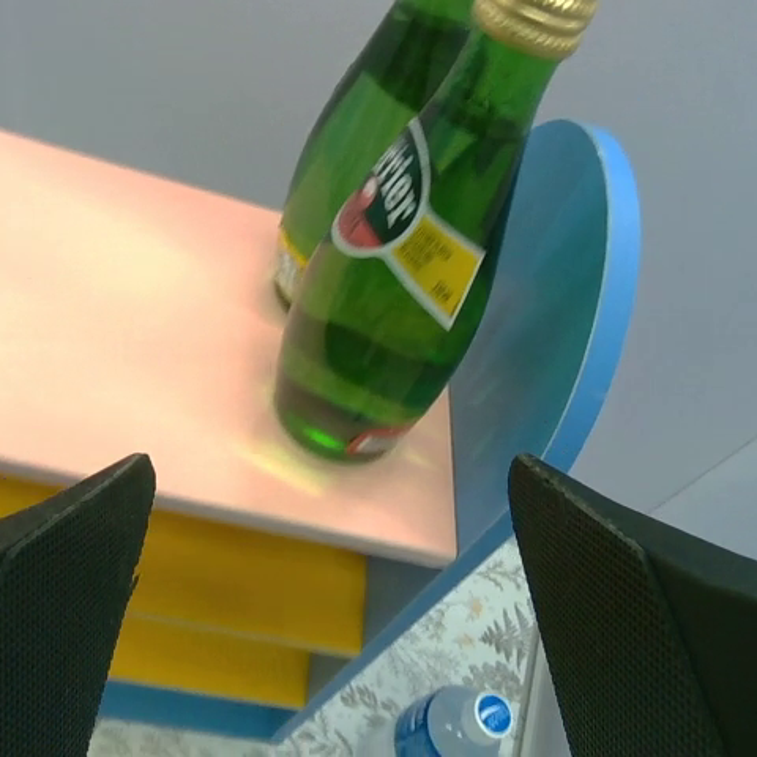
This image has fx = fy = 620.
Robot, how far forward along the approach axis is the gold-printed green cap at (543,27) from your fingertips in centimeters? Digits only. 8
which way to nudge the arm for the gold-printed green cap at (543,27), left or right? right
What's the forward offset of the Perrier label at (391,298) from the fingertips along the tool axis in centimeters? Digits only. 7
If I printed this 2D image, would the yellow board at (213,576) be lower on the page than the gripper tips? yes
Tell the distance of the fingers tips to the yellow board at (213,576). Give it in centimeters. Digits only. 24
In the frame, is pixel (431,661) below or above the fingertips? below
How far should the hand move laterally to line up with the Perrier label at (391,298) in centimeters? 2 to the right
